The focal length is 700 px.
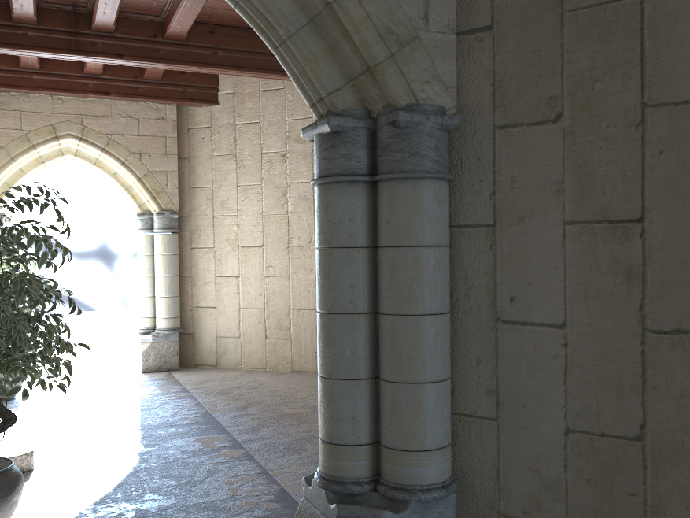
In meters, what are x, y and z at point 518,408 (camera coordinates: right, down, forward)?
(0.60, 0.51, 2.36)

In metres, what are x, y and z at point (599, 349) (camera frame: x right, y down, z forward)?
(0.81, 0.29, 2.19)

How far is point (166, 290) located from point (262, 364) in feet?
4.35

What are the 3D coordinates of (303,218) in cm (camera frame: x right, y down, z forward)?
(-44, -43, 745)

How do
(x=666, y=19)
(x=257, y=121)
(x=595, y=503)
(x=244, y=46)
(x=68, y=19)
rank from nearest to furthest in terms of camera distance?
(x=666, y=19) → (x=595, y=503) → (x=68, y=19) → (x=244, y=46) → (x=257, y=121)

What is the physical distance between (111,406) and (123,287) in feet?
12.0

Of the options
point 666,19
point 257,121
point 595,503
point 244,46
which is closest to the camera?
point 666,19

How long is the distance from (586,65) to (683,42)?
287mm

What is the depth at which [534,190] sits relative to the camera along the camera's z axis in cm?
232

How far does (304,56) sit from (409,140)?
455 millimetres

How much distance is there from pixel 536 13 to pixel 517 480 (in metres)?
1.58

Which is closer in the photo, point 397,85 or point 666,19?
point 666,19

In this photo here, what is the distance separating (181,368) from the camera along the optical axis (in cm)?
793

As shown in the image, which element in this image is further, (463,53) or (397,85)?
(463,53)

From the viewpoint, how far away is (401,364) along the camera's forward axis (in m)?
2.36

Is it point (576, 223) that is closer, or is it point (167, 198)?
point (576, 223)

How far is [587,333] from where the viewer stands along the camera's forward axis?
2212 millimetres

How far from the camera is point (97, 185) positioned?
9.24m

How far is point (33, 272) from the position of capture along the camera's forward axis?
6347 millimetres

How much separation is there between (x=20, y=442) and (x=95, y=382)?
2.78 meters

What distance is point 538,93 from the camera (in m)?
2.31

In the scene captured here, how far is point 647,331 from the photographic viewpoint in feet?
6.88

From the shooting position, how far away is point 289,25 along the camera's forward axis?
2360 mm
